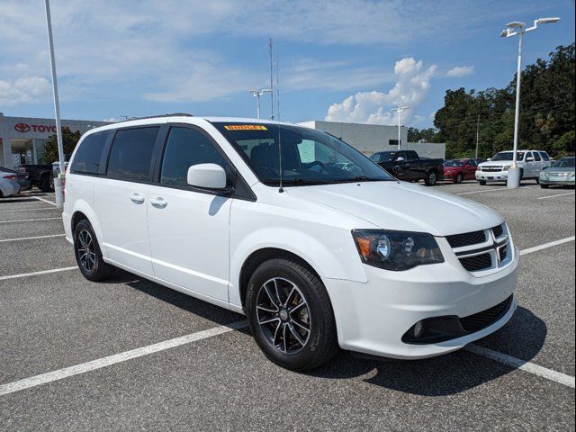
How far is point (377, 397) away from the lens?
2752mm

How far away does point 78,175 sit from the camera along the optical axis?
5426 mm

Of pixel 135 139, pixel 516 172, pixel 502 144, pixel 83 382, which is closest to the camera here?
pixel 83 382

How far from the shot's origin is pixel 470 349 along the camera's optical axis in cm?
338

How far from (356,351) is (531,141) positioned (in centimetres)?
161

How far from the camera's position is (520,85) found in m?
1.39

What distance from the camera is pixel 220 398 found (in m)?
2.77

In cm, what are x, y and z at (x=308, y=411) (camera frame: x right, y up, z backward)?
(12, -116, -261)

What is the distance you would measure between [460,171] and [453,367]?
2391 centimetres

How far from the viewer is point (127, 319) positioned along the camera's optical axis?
13.5ft

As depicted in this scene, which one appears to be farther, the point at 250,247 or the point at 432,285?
the point at 250,247

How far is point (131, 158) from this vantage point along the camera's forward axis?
4516mm

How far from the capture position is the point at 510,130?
11.2ft

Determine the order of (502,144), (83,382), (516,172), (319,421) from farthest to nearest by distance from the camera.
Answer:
(516,172)
(502,144)
(83,382)
(319,421)

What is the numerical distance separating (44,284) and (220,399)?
143 inches

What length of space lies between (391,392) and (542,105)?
2.21m

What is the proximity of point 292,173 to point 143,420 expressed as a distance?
2.07 metres

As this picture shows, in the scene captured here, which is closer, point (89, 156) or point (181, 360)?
point (181, 360)

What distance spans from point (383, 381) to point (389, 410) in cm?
35

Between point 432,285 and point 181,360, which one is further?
point 181,360

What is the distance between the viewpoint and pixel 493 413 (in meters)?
2.55

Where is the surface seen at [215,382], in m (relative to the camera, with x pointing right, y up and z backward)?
(-0.49, -1.12, -2.95)

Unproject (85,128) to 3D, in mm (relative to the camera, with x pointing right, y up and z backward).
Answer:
(-20178, 8725, -43719)
